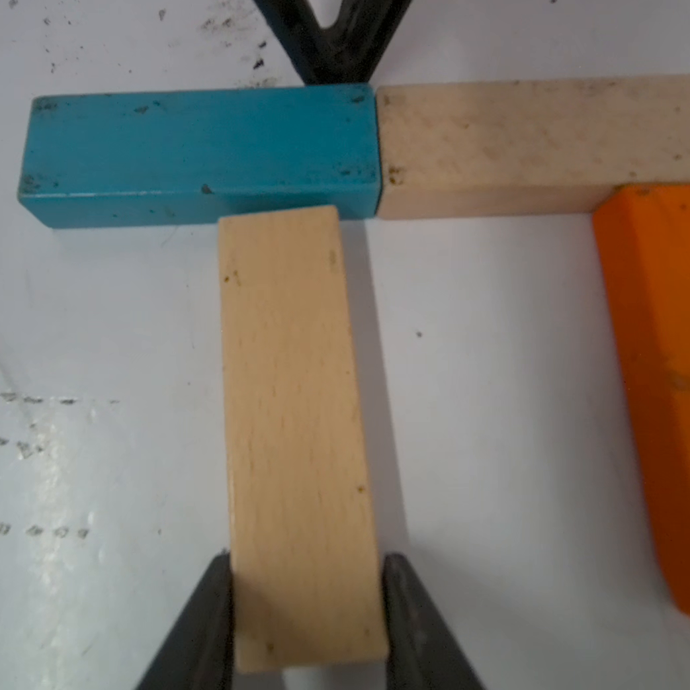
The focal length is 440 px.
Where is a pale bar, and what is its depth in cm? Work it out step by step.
Pixel: (298, 433)
Endpoints: (226, 445), (363, 433)
Size in the image = √((363 - 226)² + (445 - 433)²) = 138 px
Real size ≈ 2.9 cm
Depth = focal length × real size / size in the image = 440 × 2.9 / 138 = 9.2 cm
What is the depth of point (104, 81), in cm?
13.4
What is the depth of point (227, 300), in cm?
10.0
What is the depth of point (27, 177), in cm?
10.9
